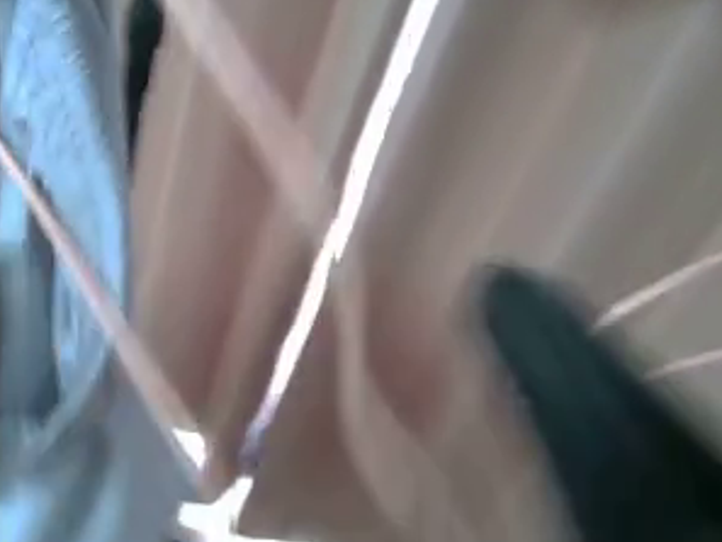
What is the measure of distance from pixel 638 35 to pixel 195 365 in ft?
2.19

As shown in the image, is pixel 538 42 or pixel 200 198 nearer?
pixel 538 42

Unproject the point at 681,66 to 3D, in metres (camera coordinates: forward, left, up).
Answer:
(0.615, -0.216, 0.140)

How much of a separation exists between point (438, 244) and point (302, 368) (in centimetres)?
27.2

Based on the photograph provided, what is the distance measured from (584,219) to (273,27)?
1.027 feet

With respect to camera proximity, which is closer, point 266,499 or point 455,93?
point 455,93

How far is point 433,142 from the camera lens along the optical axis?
2.334ft

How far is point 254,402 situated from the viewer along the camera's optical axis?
104.0 centimetres

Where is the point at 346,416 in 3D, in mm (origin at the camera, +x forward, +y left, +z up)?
(962, 20, -176)

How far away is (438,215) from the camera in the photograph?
0.76 m

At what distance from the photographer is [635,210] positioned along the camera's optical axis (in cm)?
67.7

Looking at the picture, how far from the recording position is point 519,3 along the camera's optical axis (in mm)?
623

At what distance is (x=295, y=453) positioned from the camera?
1049mm

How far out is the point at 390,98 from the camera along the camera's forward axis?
0.73 meters

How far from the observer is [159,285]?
39.50 inches

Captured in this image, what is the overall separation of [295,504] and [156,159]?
52.7cm

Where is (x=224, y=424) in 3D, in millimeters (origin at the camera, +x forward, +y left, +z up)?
(1096, 192, -217)

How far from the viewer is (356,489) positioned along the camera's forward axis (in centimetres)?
103.5

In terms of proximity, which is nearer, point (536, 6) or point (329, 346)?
point (536, 6)

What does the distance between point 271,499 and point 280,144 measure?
0.57 meters

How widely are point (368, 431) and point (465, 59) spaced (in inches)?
18.45
